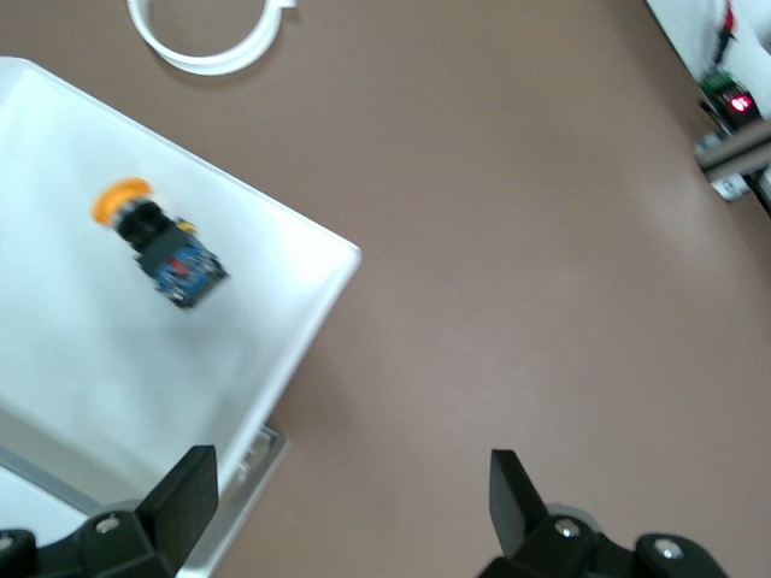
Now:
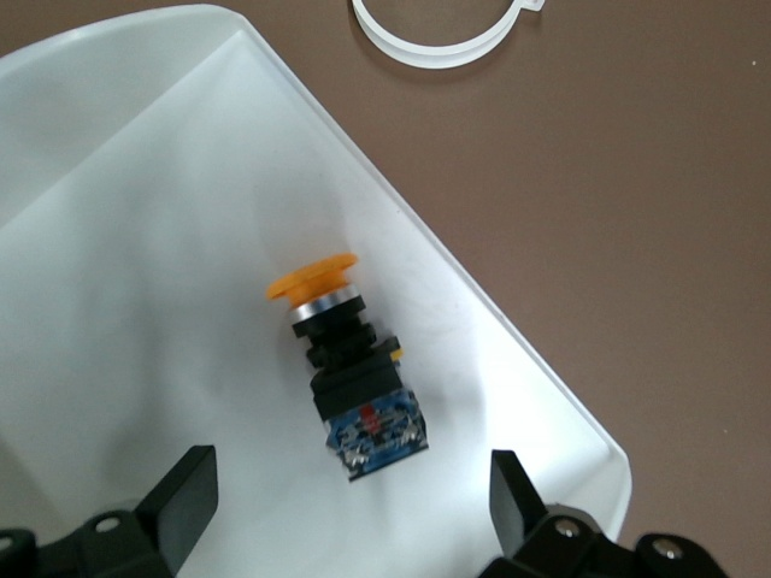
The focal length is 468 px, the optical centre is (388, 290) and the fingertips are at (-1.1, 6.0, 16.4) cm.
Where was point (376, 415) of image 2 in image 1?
[179, 262]
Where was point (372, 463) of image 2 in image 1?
[189, 293]
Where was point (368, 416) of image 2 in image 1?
[173, 263]
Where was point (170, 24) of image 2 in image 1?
out of view
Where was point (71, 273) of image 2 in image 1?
out of view
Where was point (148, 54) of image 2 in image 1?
out of view
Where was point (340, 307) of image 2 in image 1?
[137, 208]
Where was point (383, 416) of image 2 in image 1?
[183, 261]
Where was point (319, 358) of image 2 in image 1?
[136, 242]
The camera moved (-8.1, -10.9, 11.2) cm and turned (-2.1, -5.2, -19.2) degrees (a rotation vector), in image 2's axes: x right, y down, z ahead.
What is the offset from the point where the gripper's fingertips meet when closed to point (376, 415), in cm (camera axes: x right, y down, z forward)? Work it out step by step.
In image 1: (179, 262)
Lens distortion: small
With the camera's turn undone = (179, 262) rotated by (2.1, 5.2, 19.2) degrees = (249, 188)
Parallax in y = 188 - 415 = -227 px
Pixels from centre = 188 - 290 = -102 px
Depth = (focal length * move down - pixels from centre * move ahead) / parallax = (468 * (-10.9) - (-102) * 11.2) / (-227) = (-5101.2 - (-1142.4)) / (-227) = -3958.8 / (-227) = 17.4 cm
Right of the camera = (x - centre x) * depth / focal length = (376 - 388) * 17.4 / 468 = -0.4 cm
Down from the camera = (y - centre y) * depth / focal length = (415 - 290) * 17.4 / 468 = 4.6 cm
From the fingertips = (right, down, depth) - fingertips = (-0.4, 4.6, 17.4) - (-1.1, 6.0, 16.4) = (0.7, -1.4, 1.0) cm
Between the fingers? maybe
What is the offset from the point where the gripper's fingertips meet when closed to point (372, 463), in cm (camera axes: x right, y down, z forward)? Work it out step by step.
In image 1: (189, 293)
Lens distortion: small
With the camera's turn undone = (189, 293) rotated by (2.1, 5.2, 19.2) degrees = (249, 220)
Parallax in y = 220 - 463 = -243 px
Pixels from centre = 220 - 290 = -70 px
Depth = (focal length * move down - pixels from centre * move ahead) / parallax = (468 * (-10.9) - (-70) * 11.2) / (-243) = (-5101.2 - (-784)) / (-243) = -4317.2 / (-243) = 17.8 cm
Right of the camera = (x - centre x) * depth / focal length = (372 - 388) * 17.8 / 468 = -0.6 cm
Down from the camera = (y - centre y) * depth / focal length = (463 - 290) * 17.8 / 468 = 6.6 cm
From the fingertips = (right, down, depth) - fingertips = (-0.6, 6.6, 17.8) - (-1.1, 6.0, 16.4) = (0.5, 0.6, 1.4) cm
Between the fingers? maybe
